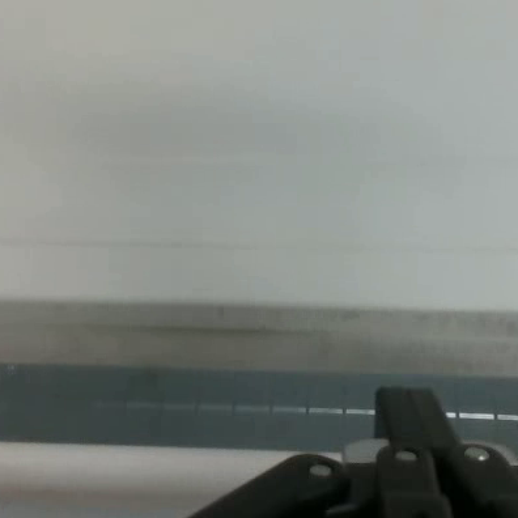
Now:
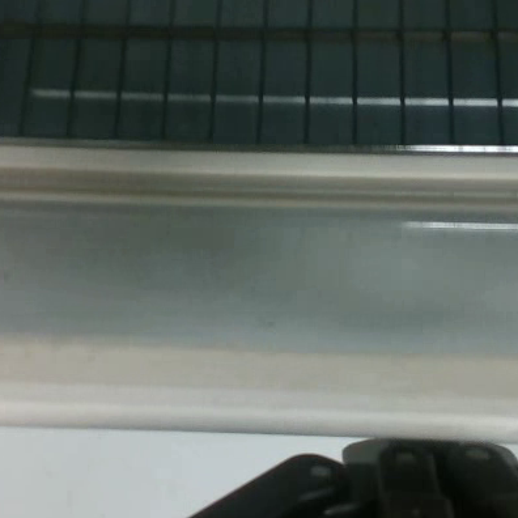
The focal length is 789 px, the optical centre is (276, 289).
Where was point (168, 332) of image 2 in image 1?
out of view
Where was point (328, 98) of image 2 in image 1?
[324, 411]
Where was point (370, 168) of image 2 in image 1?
hidden
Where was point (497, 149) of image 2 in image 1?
hidden
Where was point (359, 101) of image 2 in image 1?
[348, 413]
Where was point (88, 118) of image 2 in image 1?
[135, 426]
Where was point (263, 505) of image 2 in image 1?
on the gripper
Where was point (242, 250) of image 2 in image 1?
out of view
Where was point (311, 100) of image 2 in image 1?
[311, 411]
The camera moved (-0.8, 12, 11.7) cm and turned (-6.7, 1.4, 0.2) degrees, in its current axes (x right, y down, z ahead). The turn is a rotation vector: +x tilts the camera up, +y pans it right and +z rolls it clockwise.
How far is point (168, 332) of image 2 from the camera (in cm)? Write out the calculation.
Same point in image 1: out of view, so can't triangulate
Depth by eye ≈ 38.8 cm
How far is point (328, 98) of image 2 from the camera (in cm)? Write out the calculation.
Same point in image 1: (324, 411)
Lens distortion: small
Corrected for the turn = (324, 411) rotated by (6.7, -1.4, -0.2) degrees = (304, 318)
Parallax in y = 318 - 98 = 220 px
Pixels from centre = 318 - 289 = 29 px
Depth = (focal length · move down - pixels from centre · move ahead) / parallax = (789 · 12 - 29 · 11.7) / 220 = (9468 - 339.3) / 220 = 9128.7 / 220 = 41.5 cm
